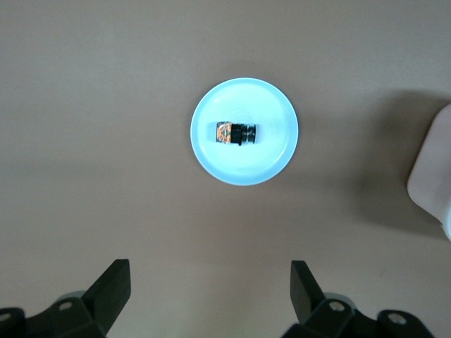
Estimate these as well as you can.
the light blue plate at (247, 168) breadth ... 19 centimeters
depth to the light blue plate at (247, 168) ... 50 centimeters
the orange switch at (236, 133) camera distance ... 46 centimeters
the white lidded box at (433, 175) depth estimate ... 43 centimeters
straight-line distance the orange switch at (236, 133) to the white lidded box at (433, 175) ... 32 centimeters
